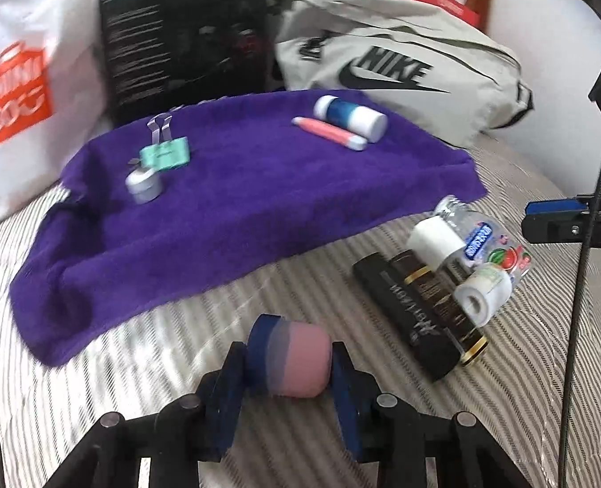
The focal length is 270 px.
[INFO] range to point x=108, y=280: 111 millimetres
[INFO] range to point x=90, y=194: 156 millimetres
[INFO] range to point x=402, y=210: 191 millimetres
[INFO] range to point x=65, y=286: 96 millimetres
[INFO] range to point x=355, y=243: 175 millimetres
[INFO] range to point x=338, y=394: 87 millimetres
